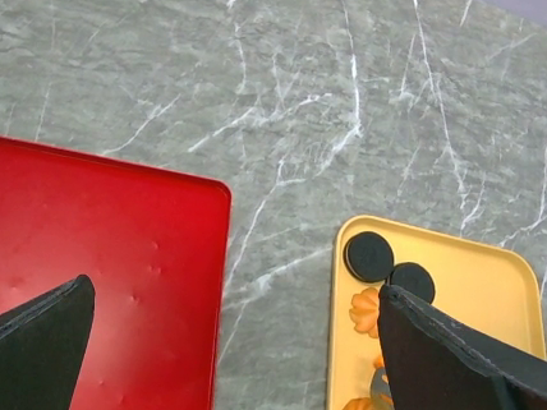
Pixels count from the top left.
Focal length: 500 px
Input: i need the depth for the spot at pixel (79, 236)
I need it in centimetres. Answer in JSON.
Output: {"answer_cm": 37.2}
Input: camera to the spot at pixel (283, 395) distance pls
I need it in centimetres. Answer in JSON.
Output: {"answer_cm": 37.9}
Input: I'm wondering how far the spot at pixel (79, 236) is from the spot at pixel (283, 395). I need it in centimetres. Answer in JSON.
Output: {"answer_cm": 19.7}
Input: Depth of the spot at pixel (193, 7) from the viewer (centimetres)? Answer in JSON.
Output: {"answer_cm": 49.9}
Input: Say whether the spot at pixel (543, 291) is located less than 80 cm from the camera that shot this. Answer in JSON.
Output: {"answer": true}
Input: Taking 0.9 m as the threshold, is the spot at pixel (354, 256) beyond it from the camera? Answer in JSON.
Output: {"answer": false}
